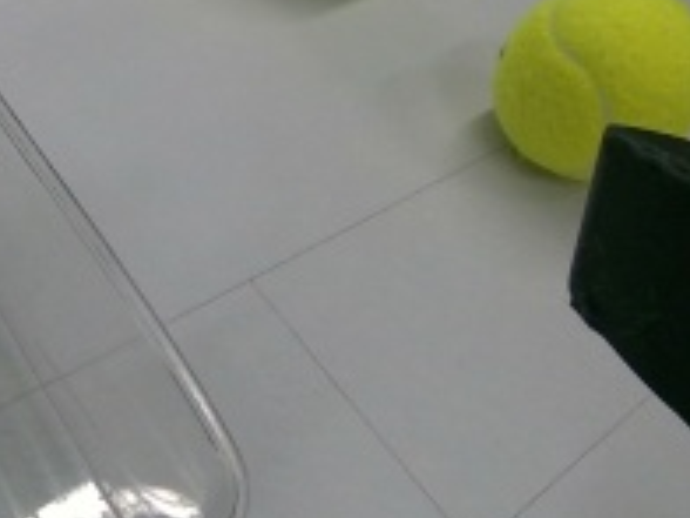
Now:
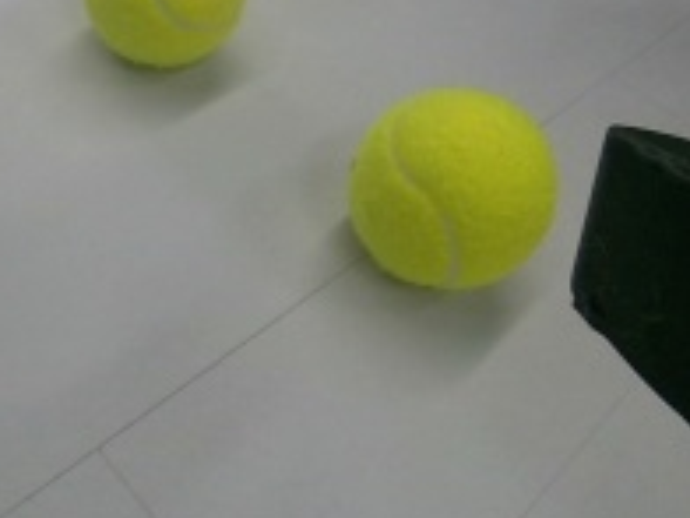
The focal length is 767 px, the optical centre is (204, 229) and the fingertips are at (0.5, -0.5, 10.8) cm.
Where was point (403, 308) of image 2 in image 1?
[540, 198]
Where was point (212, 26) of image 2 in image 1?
out of view
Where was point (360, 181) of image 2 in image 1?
[512, 63]
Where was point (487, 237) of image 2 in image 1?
[643, 116]
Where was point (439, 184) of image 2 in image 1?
[599, 60]
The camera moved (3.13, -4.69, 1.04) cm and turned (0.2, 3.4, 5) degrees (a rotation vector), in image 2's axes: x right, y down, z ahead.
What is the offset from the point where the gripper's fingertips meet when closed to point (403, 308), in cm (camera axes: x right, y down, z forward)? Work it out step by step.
In image 1: (540, 198)
Lens distortion: small
Without the rotation = (540, 198) rotated by (-0.2, -3.4, -5) degrees = (483, 175)
Shift in y = 175 − 308 = -133 px
Pixels from centre = 175 − 229 = -54 px
Depth = (focal length × move down − pixels from centre × move ahead) / shift = (767 × (-4.69) − (-54) × 1.04) / (-133) = (-3597.23 − (-56.16)) / (-133) = -3541.07 / (-133) = 26.6 cm
Right of the camera = (x − centre x) × depth / focal length = (403 − 204) × 26.6 / 767 = 6.9 cm
Down from the camera = (y − centre y) × depth / focal length = (308 − 229) × 26.6 / 767 = 2.7 cm
Offset = (right, down, depth) − fingertips = (6.9, 2.7, 26.6) − (0.5, -0.5, 10.8) = (6.4, 3.2, 15.8) cm
If I closed now, would that point be between the fingertips? no
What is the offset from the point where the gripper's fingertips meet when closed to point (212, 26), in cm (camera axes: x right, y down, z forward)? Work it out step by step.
In image 1: out of view, so can't triangulate
Depth ≈ 29.6 cm
Right of the camera = (x − centre x) × depth / focal length = (212 − 204) × 29.6 / 767 = 0.3 cm
Down from the camera = (y − centre y) × depth / focal length = (26 − 229) × 29.6 / 767 = -7.8 cm
Offset = (right, down, depth) − fingertips = (0.3, -7.8, 29.6) − (0.5, -0.5, 10.8) = (-0.2, -7.3, 18.8) cm
If I closed now, would that point be between the fingertips? no
